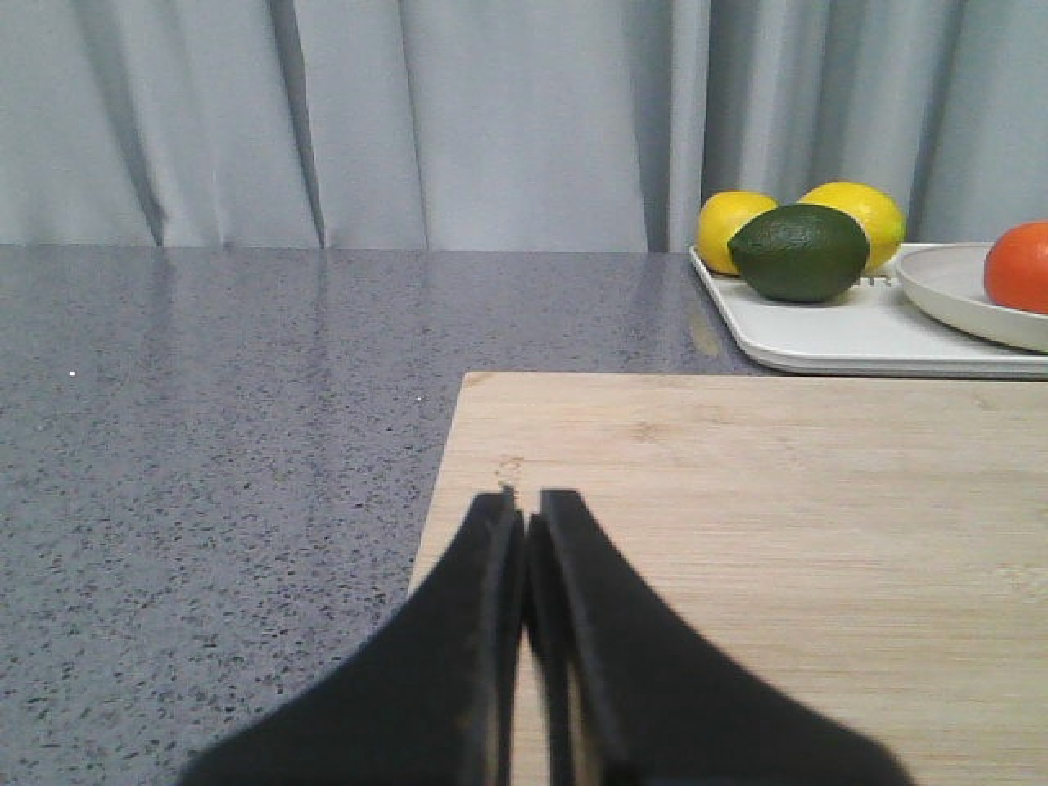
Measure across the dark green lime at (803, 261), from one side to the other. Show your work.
True span ≈ 6.5 cm
Opposite edges: (785, 207), (817, 301)
Span in pixels = √((817 - 785)² + (301 - 207)²) = 99 px
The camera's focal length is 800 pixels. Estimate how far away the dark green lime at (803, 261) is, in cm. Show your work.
Depth = focal length · true span / span in pixels = 800 · 6.5 / 99 = 52.5 cm
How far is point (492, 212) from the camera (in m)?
0.682
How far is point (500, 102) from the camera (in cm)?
64.9
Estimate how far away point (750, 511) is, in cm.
27.3
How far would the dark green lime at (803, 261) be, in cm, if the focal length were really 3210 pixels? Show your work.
Depth = focal length · true span / span in pixels = 3210 · 6.5 / 99 = 210.8 cm
